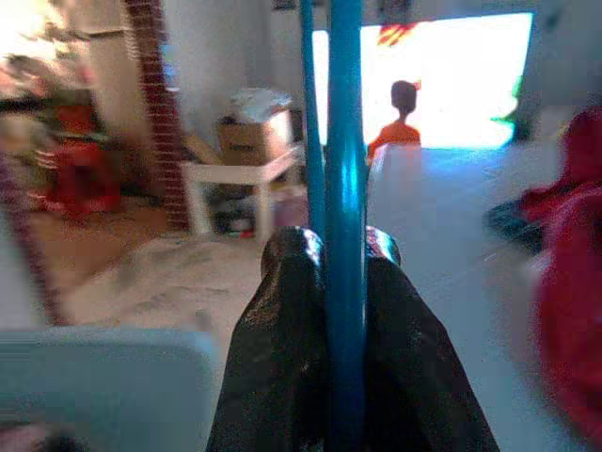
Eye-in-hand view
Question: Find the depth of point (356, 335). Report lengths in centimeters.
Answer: 6.0 centimeters.

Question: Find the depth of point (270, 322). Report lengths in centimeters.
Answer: 6.2 centimeters.

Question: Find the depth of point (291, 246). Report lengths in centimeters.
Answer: 8.5 centimeters.

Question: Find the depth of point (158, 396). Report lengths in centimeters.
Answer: 38.6 centimeters.

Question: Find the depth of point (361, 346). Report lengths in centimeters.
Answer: 6.0 centimeters.

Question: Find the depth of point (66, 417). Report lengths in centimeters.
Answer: 38.3 centimeters.

